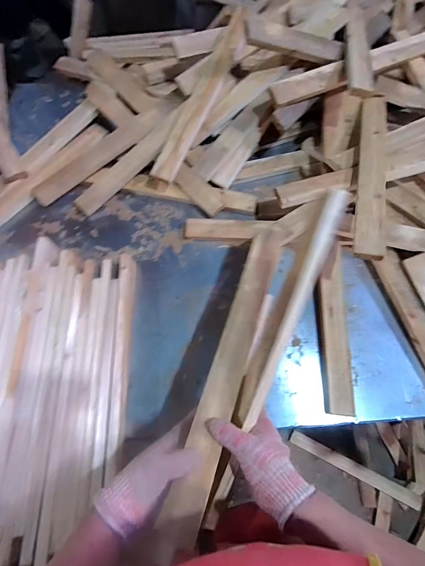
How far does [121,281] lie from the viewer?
59.8 centimetres

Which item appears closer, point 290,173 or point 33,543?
point 33,543

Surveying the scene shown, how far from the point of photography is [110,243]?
2.258 ft

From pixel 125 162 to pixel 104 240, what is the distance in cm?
21.5

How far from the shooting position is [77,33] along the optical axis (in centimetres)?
86.3

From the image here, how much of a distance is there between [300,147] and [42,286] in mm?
736

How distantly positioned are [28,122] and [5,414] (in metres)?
0.783

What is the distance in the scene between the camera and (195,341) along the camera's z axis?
61.0 cm

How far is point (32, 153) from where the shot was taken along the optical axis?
29.27 inches

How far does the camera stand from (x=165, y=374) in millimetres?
575

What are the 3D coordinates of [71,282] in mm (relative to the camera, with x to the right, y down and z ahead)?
(-294, -1, 594)

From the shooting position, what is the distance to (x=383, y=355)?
60.5 centimetres

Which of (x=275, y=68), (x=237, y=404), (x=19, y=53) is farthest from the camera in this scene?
(x=19, y=53)

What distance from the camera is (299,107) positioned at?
691mm

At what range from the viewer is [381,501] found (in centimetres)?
115.3

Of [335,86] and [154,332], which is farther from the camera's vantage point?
[335,86]

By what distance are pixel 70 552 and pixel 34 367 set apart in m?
0.310

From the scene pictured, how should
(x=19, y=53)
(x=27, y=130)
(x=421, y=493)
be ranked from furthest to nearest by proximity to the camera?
(x=19, y=53) > (x=421, y=493) > (x=27, y=130)

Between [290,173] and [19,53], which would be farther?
[19,53]

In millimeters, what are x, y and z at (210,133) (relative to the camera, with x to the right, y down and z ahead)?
(-6, -386, 732)

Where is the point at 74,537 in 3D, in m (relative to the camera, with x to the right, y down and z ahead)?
(-0.161, 0.296, 0.330)

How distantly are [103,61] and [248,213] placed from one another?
2.203ft

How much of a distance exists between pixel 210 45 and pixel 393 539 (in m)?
1.011
